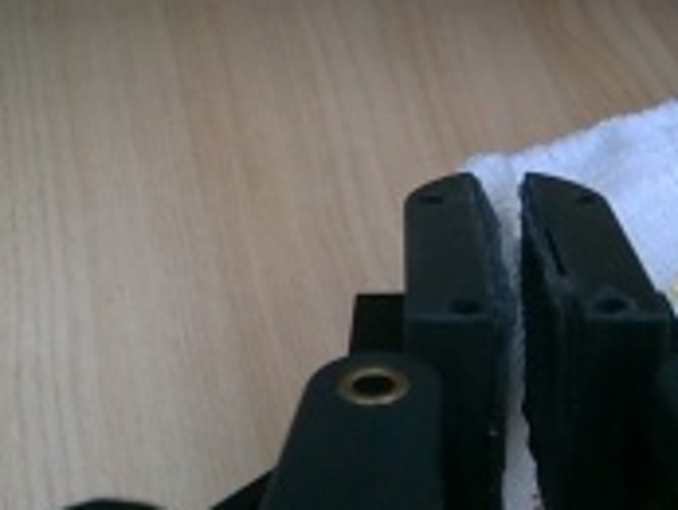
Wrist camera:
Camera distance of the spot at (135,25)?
~0.204 meters
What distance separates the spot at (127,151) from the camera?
~0.187 meters
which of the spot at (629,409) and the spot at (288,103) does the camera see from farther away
the spot at (288,103)
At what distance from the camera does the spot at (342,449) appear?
~0.064 meters
